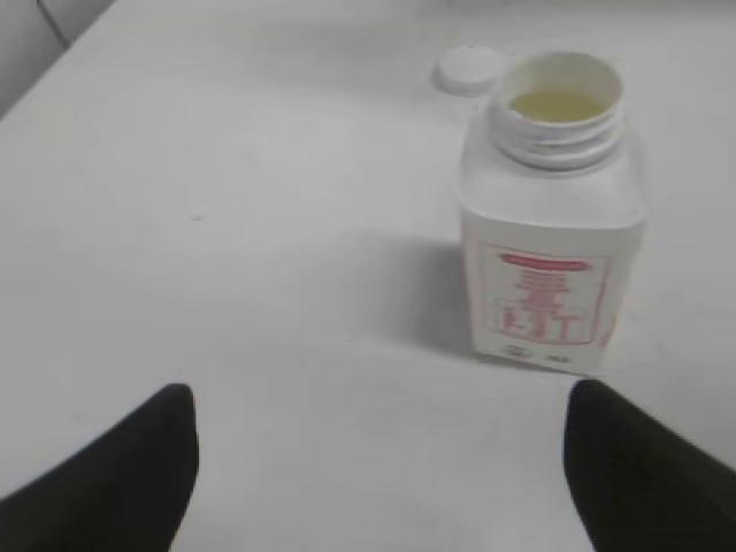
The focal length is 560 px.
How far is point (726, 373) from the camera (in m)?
0.223
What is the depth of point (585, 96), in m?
0.174
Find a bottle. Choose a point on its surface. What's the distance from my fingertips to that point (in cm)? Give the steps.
Where the fingertips would meet: pixel (381, 424), depth ≈ 12.0 cm
Bottle: pixel (553, 196), depth ≈ 16.7 cm
Ahead = object depth - fingertip depth = 16.7 - 12.0 = 4.7 cm
Right of the fingertips ≈ 5.2 cm
Down from the fingertips ≈ -5.3 cm
Distance = sqrt(ahead^2 + right^2 + down^2) = sqrt(4.7^2 + 5.2^2 + (-5.3)^2) = 8.8 cm
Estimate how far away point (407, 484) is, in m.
0.213
